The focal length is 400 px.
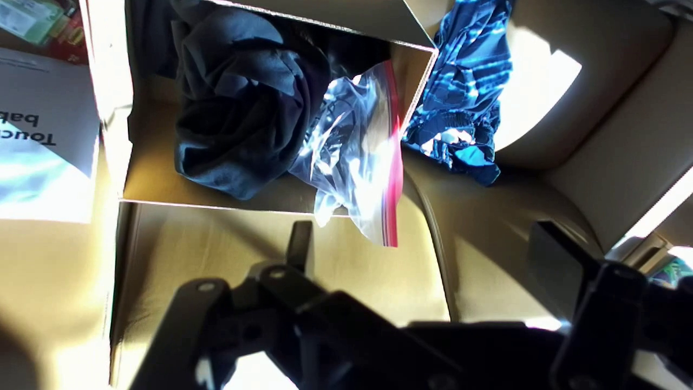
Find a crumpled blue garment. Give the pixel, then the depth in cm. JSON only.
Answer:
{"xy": [471, 76], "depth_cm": 85.6}

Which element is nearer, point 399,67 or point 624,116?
point 399,67

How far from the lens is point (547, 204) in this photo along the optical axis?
1.11 meters

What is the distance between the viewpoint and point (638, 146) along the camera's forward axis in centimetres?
105.4

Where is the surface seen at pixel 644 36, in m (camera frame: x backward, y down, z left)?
(-0.964, -0.389, -0.718)

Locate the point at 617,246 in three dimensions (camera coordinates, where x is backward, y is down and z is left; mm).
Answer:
(-1076, 137, -728)

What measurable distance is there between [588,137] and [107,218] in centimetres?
119.8

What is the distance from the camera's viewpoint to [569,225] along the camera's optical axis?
3.563 feet

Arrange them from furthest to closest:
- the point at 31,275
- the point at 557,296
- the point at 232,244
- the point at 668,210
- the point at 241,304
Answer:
the point at 668,210, the point at 232,244, the point at 31,275, the point at 557,296, the point at 241,304

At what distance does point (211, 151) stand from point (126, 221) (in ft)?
0.57

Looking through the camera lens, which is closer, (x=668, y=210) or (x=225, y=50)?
(x=225, y=50)

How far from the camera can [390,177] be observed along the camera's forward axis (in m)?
0.57

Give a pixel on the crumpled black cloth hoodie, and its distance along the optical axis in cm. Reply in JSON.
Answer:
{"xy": [244, 108], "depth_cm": 58.4}

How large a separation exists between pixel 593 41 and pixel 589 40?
1.3 centimetres

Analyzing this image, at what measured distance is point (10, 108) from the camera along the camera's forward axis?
0.57 meters

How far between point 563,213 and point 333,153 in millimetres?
805

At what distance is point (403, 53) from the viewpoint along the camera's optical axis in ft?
1.82

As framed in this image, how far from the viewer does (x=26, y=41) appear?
0.60 metres

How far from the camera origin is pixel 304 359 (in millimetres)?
100

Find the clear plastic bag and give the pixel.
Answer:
(347, 146)
